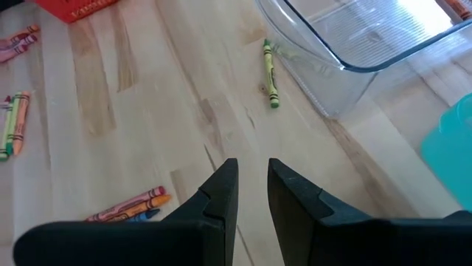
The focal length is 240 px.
Answer right or left: where is the red crayon near (x=104, y=215) relative to the orange crayon near (x=18, y=135) in the photo? Return JSON.
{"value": "right"}

From the longer blue crayon near (x=146, y=215), is the gripper toward the left or right edge of the image? Return JSON.
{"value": "right"}

Given the red crayon near (x=104, y=215), is the orange crayon near (x=18, y=135) down or up from it in the picture? Return JSON.
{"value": "up"}

To widen the gap from the longer blue crayon near (x=146, y=215), which vertical direction should the gripper move in the picture? Return JSON.
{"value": "up"}

